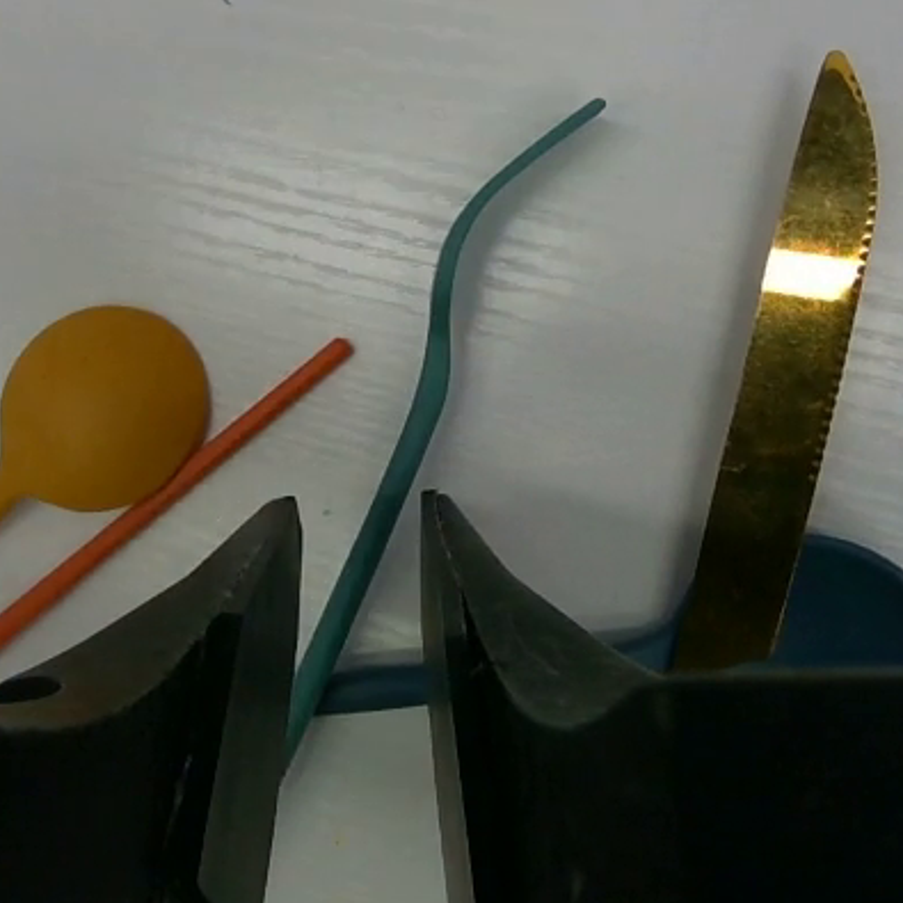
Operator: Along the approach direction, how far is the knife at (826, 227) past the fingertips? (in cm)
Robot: 3.4 centimetres
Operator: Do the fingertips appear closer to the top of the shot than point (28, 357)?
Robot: no
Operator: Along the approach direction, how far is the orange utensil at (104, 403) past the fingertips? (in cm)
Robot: 3.5 centimetres
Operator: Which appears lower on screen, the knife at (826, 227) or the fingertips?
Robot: the fingertips
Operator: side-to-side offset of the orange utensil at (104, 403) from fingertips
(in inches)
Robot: 2.1 inches left
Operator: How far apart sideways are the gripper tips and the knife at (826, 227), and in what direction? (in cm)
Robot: 7.6 centimetres right
